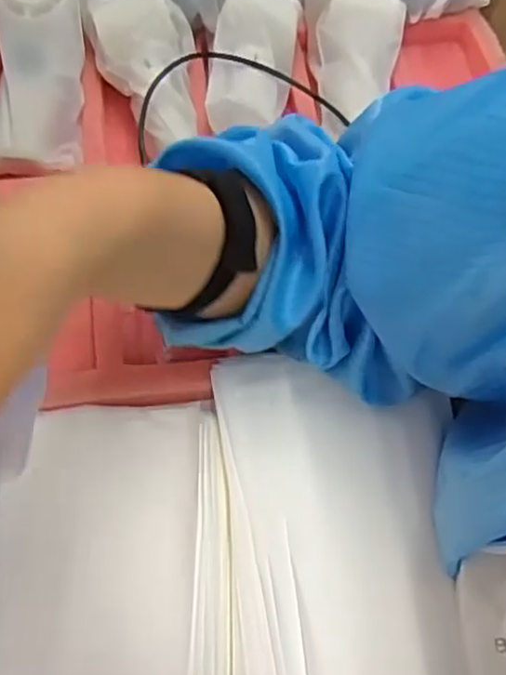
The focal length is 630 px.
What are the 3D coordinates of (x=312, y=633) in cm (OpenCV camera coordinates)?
(3.0, 15.4, 31.7)

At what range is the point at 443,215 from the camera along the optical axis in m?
0.26

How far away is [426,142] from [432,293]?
0.06 meters

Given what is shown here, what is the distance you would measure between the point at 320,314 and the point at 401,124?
3.85 inches

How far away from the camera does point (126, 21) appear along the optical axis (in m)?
0.48

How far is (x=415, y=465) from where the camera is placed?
361mm

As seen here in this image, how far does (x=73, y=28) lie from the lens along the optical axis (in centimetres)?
46.9

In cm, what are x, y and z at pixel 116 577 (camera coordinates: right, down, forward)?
(-7.6, 13.4, 33.5)

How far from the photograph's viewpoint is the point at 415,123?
0.29 meters

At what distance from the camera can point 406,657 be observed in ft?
1.02

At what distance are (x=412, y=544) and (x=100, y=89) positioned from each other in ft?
1.29

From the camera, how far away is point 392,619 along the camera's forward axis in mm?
321

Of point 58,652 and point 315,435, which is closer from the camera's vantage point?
point 58,652

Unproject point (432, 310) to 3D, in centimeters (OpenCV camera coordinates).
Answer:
(7.8, -1.1, 28.6)

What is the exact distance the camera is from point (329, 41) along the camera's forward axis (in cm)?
49.7

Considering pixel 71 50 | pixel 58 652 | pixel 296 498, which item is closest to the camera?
pixel 58 652

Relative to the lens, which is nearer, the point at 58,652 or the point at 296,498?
the point at 58,652

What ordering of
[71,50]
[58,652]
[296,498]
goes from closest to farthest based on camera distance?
[58,652]
[296,498]
[71,50]

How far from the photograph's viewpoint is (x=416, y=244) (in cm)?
27.1

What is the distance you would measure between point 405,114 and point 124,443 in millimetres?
226

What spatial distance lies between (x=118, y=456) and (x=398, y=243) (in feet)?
0.64

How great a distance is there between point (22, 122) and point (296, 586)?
364 mm
